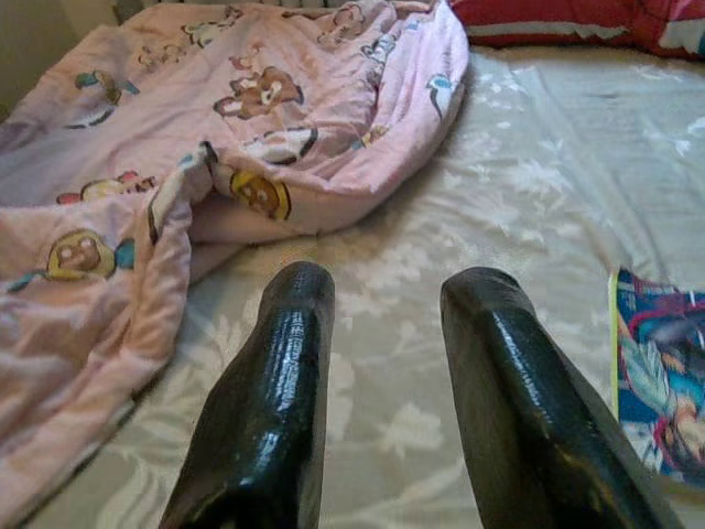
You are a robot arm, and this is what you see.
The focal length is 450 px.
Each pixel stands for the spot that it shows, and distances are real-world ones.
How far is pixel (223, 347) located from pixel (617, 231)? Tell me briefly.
Best guess: 44.6cm.
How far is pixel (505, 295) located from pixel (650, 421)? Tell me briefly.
Best guess: 33.0cm.
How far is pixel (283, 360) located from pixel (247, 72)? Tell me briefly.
Best guess: 92.6cm.
